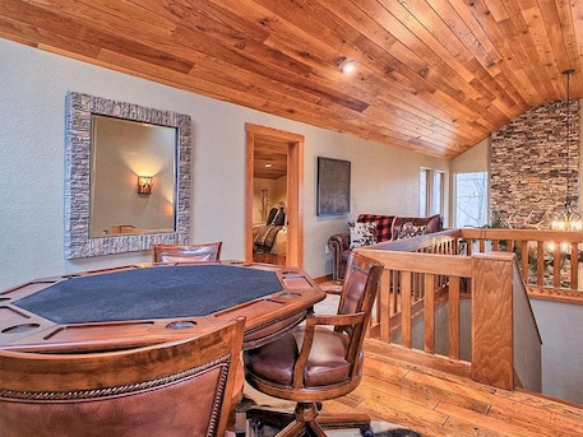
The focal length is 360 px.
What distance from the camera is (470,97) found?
18.0 feet

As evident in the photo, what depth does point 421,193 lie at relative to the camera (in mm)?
7754

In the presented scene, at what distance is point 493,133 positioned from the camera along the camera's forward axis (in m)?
7.77

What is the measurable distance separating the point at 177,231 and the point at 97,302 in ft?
6.74

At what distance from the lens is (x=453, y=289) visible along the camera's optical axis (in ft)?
7.72

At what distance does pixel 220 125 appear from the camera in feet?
12.5

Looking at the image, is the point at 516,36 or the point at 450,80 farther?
the point at 450,80

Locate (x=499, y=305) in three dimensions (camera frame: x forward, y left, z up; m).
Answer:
(1.98, -1.16, -0.48)

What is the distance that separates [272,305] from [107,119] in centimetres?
238

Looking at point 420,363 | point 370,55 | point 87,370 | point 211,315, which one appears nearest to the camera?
point 87,370

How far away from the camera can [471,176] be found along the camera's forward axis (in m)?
8.38

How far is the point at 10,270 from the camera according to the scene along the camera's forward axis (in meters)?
2.56

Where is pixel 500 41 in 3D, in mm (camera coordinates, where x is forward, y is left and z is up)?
(4038, -2440, 2067)

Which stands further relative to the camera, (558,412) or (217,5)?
(217,5)

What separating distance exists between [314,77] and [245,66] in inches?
32.5

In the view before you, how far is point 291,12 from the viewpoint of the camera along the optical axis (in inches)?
113

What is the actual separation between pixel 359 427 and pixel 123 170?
2.60 meters

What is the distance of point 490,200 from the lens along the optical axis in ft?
25.9

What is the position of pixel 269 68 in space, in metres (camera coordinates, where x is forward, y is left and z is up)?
(3.52, 0.21, 1.49)

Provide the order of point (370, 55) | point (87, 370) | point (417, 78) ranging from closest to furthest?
point (87, 370), point (370, 55), point (417, 78)

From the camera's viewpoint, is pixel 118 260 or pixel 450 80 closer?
pixel 118 260

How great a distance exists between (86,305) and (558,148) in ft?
28.0

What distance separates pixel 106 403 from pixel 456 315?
2206 millimetres
